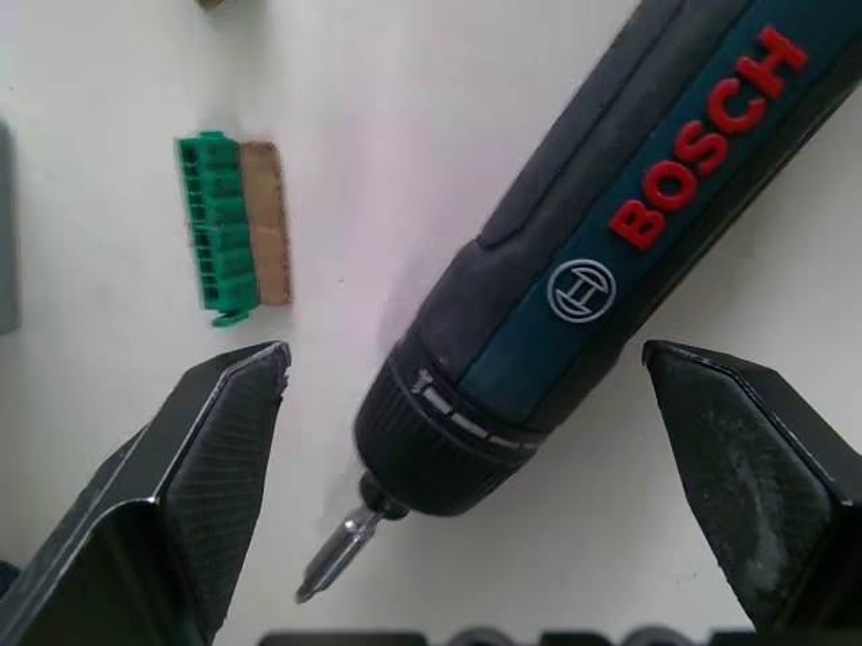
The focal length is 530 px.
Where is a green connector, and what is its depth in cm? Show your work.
Pixel: (208, 155)
Endpoints: (205, 132), (236, 322)
Size in pixels = √((236 − 205)² + (322 − 132)²) = 193 px
Real size ≈ 5.3 cm
Depth = focal length × real size ÷ size in pixels = 530 × 5.3 ÷ 193 = 14.6 cm
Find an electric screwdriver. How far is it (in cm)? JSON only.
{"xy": [707, 93], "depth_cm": 7.9}
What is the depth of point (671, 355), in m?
0.095
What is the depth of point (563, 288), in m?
0.091
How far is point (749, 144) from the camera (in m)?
0.081
